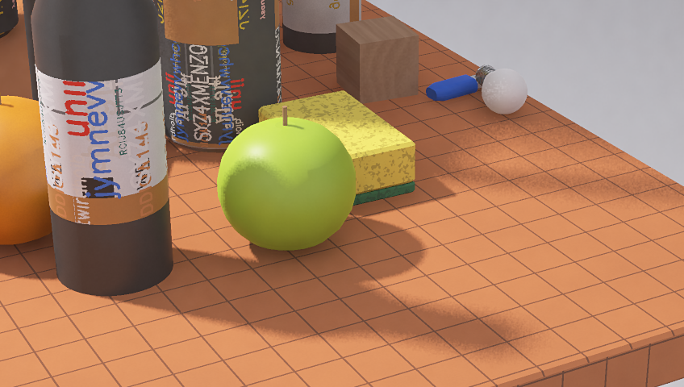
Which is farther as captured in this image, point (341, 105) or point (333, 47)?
point (333, 47)

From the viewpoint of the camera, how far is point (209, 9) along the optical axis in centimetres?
90.5

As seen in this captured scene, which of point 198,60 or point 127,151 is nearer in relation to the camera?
point 127,151

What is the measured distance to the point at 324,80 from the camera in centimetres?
105.2

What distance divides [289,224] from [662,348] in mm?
194

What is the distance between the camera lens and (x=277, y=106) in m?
0.931

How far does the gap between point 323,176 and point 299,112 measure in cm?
13.0

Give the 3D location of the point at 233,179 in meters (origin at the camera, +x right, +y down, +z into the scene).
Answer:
(-0.055, -0.007, 0.804)

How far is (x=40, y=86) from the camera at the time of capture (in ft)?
2.490

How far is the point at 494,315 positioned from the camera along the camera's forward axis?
0.770 metres

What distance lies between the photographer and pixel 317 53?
43.16 inches

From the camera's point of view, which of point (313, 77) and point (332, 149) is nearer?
point (332, 149)

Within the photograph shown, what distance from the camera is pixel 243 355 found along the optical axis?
0.740 metres

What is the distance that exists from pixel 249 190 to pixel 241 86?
0.475ft

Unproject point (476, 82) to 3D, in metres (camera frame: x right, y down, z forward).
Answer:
(0.087, -0.072, 1.023)

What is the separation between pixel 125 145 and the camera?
76.0cm

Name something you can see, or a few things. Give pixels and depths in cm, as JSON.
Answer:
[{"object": "cube", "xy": [377, 59], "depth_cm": 100.5}]

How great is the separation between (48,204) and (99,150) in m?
0.071
